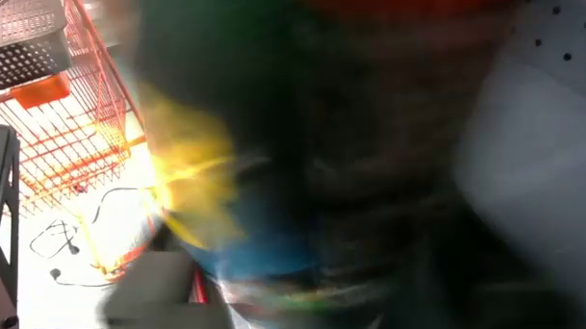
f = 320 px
Q1. the depth at the spot at (585,89)? Tell me briefly.
A1. Around 9.1 inches.

Q2. Please report the distance between the lens and the spot at (564,154). Answer in a sentence.
A2. Its depth is about 8.0 inches.

Q3. Quick sanity check: the spot at (572,228) more than 4 inches out from the camera?
A3. Yes

Q4. Between the spot at (9,306) and the spot at (547,74), which is at greater depth? Answer in a sentence.
A4. The spot at (9,306) sits farther back.

